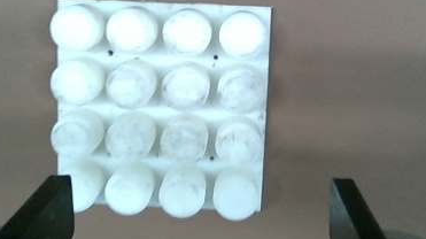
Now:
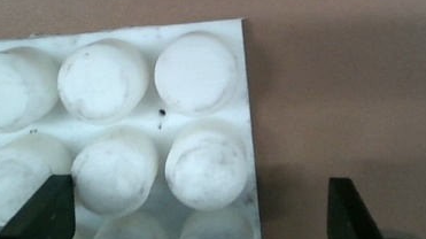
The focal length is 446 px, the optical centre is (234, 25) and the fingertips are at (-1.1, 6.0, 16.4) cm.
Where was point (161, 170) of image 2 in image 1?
[212, 90]
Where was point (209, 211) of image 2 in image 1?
[240, 115]
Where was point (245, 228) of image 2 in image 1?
[257, 131]
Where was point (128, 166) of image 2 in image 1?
[197, 82]
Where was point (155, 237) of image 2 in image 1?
[204, 128]
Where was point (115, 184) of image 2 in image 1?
[188, 91]
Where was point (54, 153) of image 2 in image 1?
[151, 72]
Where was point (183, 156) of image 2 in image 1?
[229, 81]
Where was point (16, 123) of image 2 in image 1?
[136, 49]
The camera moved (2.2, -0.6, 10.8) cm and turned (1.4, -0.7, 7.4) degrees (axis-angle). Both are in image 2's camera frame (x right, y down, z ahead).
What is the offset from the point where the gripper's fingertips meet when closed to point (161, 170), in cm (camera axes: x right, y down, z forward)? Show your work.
Match in image 1: (212, 90)
Lens distortion: small
Without the rotation = (212, 90) rotated by (-1.4, 0.7, -7.4) degrees = (227, 103)
Disparity in y = 103 - 170 = -67 px
Pixels from centre = 103 - 25 = 78 px
Depth = (focal length · move down - pixels from centre · move ahead) / disparity = (446 · (-0.6) - 78 · 10.8) / (-67) = (-267.6 - 842.4) / (-67) = -1110 / (-67) = 16.6 cm
Right of the camera = (x - centre x) · depth / focal length = (161 - 234) · 16.6 / 446 = -2.7 cm
Down from the camera = (y - centre y) · depth / focal length = (170 - 25) · 16.6 / 446 = 5.4 cm
From the fingertips = (right, down, depth) - fingertips = (-2.7, 5.4, 16.6) - (-1.1, 6.0, 16.4) = (-1.6, -0.6, 0.2) cm
Between the fingers? yes
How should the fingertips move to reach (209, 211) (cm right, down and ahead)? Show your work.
Match in image 1: (240, 115)
Lens distortion: small
Without the rotation = (240, 115) rotated by (-1.4, 0.7, -7.4) degrees = (258, 125)
Disparity in y = 125 - 211 = -86 px
Pixels from centre = 125 - 25 = 100 px
Depth = (focal length · move down - pixels from centre · move ahead) / disparity = (446 · (-0.6) - 100 · 10.8) / (-86) = (-267.6 - 1080) / (-86) = -1347.6 / (-86) = 15.7 cm
Right of the camera = (x - centre x) · depth / focal length = (209 - 234) · 15.7 / 446 = -0.9 cm
Down from the camera = (y - centre y) · depth / focal length = (211 - 25) · 15.7 / 446 = 6.5 cm
From the fingertips = (right, down, depth) - fingertips = (-0.9, 6.5, 15.7) - (-1.1, 6.0, 16.4) = (0.2, 0.5, -0.7) cm
Between the fingers? yes
